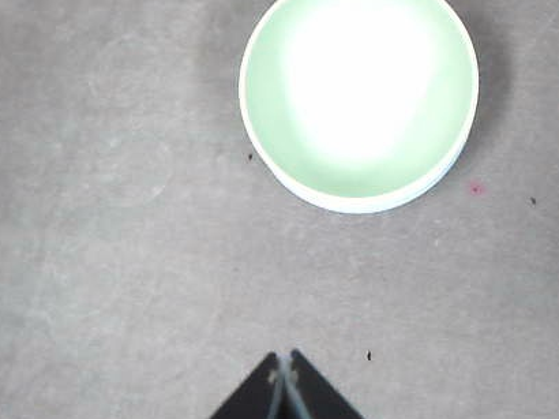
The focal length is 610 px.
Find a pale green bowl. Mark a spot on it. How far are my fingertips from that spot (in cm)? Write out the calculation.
Where the fingertips would meet: at (289, 396), depth ≈ 12.3 cm
Pale green bowl: at (357, 86), depth ≈ 43.2 cm
Ahead = object depth − fingertip depth = 43.2 − 12.3 = 30.9 cm
Right of the fingertips ≈ 5.0 cm
Down from the fingertips ≈ -14.4 cm
Distance = √(ahead² + right² + down²) = √(30.9² + 5.0² + (-14.4)²) = 34.5 cm
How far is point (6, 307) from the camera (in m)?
0.458
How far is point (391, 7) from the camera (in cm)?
37.8
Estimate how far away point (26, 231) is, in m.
0.466
